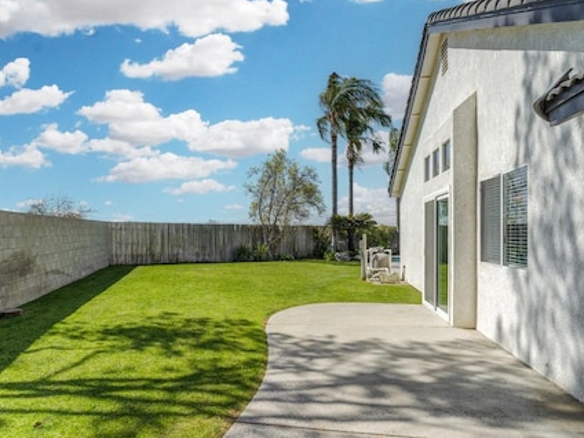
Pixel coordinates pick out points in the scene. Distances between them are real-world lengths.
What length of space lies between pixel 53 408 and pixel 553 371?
4.85 metres

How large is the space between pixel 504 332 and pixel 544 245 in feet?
5.32

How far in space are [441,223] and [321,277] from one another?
6495 millimetres

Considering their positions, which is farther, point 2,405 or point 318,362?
point 318,362

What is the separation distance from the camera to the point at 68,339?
5.86 meters

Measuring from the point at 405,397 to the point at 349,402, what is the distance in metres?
0.58

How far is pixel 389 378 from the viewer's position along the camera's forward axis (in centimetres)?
477

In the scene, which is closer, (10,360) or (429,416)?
(429,416)

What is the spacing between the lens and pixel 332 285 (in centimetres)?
1261

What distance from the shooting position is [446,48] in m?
9.01

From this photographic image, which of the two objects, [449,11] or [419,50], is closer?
[449,11]

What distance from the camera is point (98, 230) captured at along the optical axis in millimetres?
16235

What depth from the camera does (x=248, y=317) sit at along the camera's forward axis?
7862mm

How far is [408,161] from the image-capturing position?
14464 millimetres

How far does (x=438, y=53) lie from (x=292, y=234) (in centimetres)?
1489

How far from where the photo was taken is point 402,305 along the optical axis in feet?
31.5

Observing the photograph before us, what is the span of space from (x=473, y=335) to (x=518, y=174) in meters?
2.57

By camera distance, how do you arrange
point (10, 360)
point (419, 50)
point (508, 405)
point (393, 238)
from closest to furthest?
point (508, 405), point (10, 360), point (419, 50), point (393, 238)

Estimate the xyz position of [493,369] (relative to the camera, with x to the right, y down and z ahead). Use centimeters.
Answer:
(227, 172, 517)

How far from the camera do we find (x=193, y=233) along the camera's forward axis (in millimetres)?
20661

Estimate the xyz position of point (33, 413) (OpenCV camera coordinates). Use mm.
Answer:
(-2128, 1607, 3429)

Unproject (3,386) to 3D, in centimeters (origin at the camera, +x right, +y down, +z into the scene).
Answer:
(-280, 163, 403)

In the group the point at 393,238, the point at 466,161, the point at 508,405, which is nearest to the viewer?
the point at 508,405
